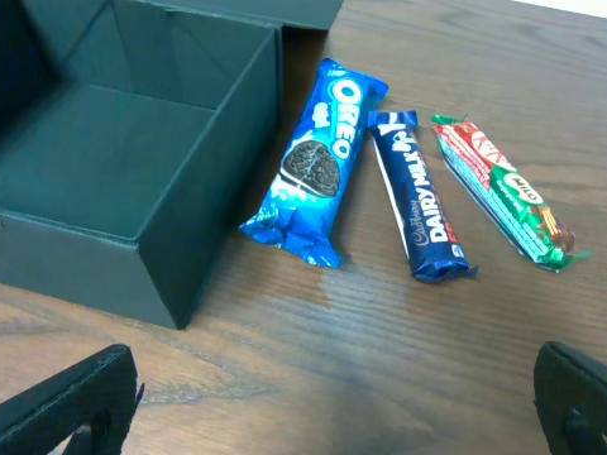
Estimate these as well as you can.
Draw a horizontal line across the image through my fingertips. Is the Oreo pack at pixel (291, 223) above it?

Yes.

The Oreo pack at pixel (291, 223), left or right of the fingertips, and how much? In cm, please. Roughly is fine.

The side offset from the fingertips to the Oreo pack at pixel (291, 223) works out to 2 centimeters to the left.

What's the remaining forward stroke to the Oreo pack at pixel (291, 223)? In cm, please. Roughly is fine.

The along-axis distance from the fingertips to the Oreo pack at pixel (291, 223) works out to 13 centimeters.

